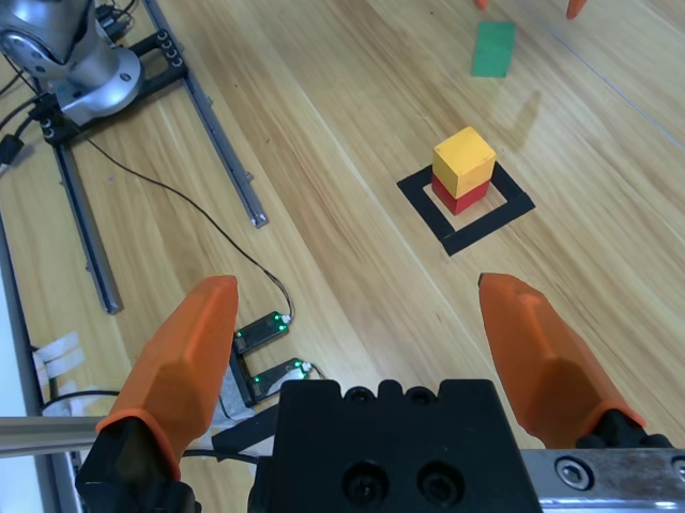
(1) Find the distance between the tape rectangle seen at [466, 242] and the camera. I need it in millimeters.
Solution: 423 mm
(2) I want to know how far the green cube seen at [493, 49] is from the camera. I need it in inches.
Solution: 18 in
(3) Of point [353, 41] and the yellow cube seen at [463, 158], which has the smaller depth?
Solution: The yellow cube seen at [463, 158]
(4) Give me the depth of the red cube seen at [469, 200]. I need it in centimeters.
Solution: 42 cm
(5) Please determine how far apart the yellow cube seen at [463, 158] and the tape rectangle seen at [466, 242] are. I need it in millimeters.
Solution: 92 mm
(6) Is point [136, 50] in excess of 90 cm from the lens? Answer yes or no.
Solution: No
